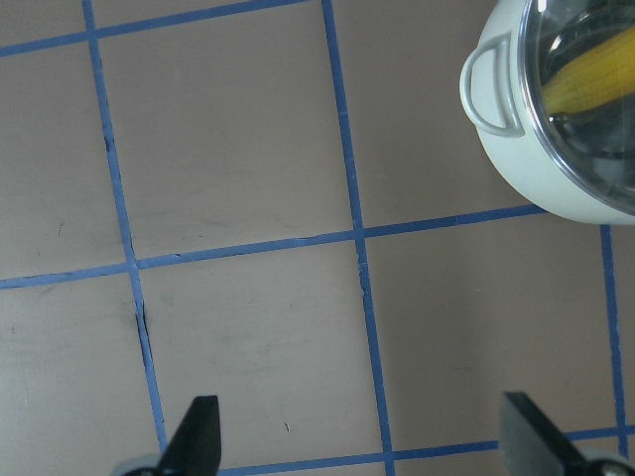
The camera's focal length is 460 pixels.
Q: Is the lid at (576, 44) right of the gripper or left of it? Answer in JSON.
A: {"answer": "right"}
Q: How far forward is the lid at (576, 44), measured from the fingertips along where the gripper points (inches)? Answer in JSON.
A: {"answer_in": 9.5}
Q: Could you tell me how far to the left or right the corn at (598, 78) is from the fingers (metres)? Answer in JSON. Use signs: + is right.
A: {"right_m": 0.204}
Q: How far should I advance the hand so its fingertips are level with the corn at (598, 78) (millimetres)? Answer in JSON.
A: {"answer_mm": 211}
